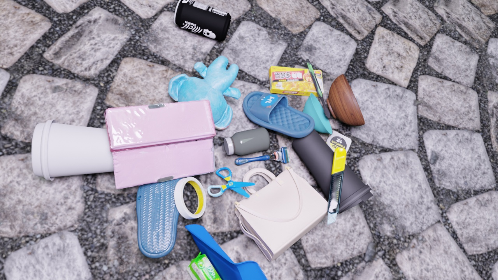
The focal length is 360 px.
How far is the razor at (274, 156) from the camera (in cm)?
90.9
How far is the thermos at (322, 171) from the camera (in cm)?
89.0
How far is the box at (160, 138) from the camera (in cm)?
78.6
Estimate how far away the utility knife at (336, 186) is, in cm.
81.5
